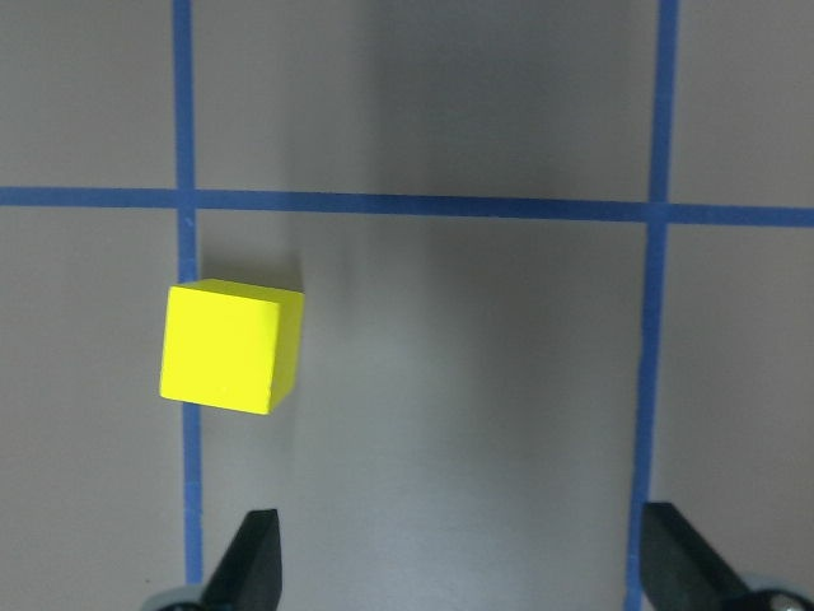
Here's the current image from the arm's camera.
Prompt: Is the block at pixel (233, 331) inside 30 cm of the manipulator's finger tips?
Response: Yes.

